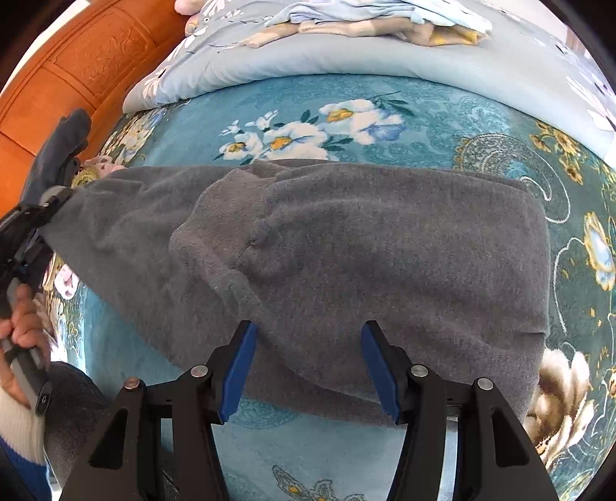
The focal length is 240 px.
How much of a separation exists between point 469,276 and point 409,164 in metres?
0.123

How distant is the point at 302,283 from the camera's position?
0.139m

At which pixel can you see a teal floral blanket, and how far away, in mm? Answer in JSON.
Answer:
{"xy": [347, 95], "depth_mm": 234}

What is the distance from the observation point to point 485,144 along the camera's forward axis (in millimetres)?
165

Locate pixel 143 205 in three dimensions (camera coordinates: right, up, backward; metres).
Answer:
(-0.188, 0.068, -0.217)

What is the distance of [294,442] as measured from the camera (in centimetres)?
14.3

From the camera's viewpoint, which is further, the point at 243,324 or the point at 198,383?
the point at 243,324

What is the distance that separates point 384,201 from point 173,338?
0.608 feet

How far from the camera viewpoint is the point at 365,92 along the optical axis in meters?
0.227

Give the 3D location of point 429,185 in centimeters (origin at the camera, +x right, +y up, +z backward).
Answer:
(8.1, 5.2, -13.5)

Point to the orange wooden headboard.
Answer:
[77, 78]

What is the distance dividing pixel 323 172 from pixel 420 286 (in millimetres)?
98

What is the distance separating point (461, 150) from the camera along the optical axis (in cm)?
17.2

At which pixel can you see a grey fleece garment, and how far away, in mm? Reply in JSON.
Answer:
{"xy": [347, 262], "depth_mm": 133}

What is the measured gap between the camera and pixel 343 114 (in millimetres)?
225

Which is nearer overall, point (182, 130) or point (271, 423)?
point (271, 423)

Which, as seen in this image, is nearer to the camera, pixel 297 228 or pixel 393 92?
pixel 297 228

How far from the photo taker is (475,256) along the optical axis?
0.112 metres

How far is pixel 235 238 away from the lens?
15.5 centimetres

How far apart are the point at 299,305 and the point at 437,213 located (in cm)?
10.2
